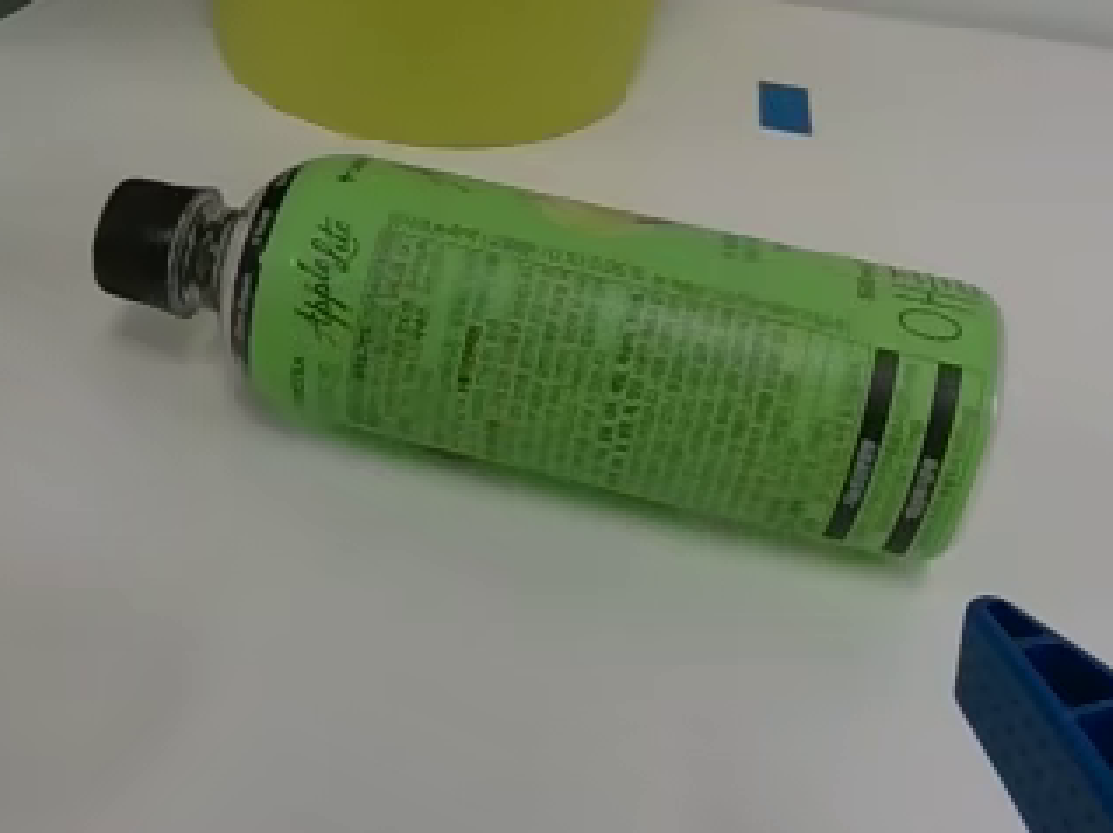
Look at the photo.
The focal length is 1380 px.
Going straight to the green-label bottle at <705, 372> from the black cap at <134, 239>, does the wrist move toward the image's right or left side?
right

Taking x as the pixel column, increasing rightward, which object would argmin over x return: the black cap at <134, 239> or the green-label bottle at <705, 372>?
the black cap

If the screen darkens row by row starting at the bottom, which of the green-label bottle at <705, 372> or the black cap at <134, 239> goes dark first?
the green-label bottle

